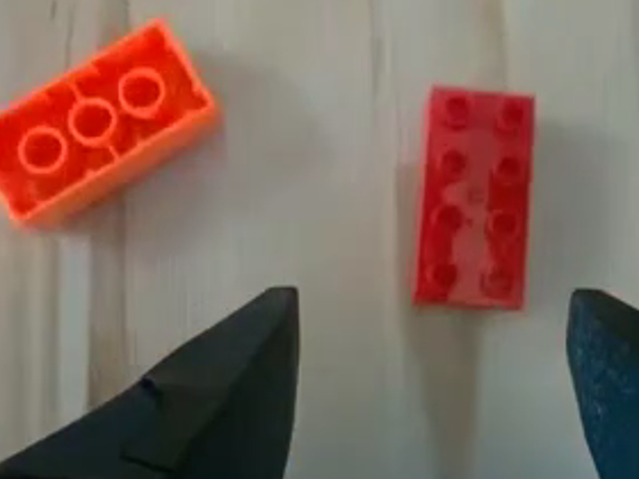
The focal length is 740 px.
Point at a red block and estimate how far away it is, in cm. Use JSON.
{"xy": [475, 197], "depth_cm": 21.3}
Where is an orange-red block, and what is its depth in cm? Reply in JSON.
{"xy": [90, 153], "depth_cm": 21.3}
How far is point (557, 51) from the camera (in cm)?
24.3
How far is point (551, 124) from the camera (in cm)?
23.9
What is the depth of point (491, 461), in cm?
22.0
